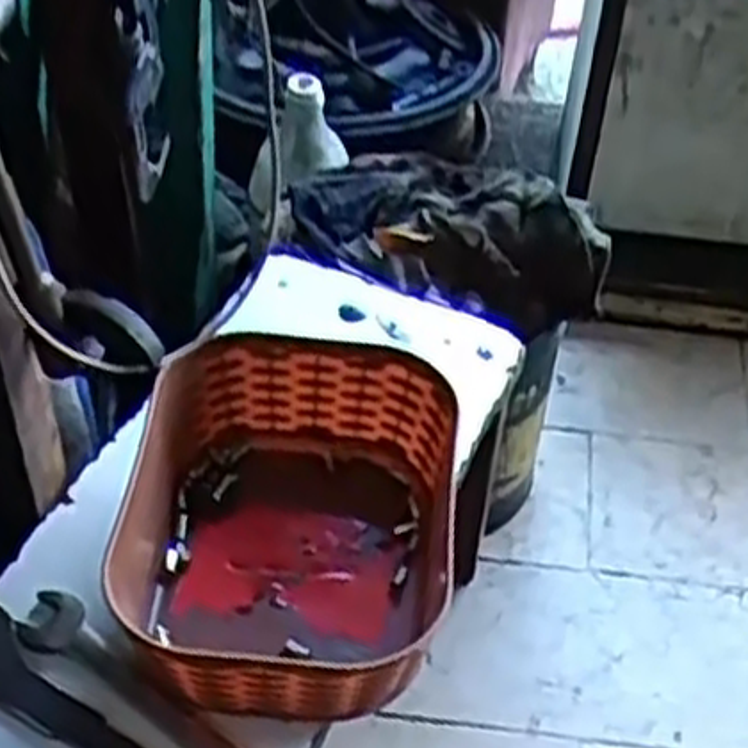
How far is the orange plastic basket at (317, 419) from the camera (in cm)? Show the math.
Endpoints: (279, 336), (279, 718)
True span ≈ 20.0 cm
Apparent span = 718 − 336 = 382 px
Focal length ≈ 1230 px
Depth = focal length × true span / apparent span = 1230 × 20.0 / 382 = 64.4 cm
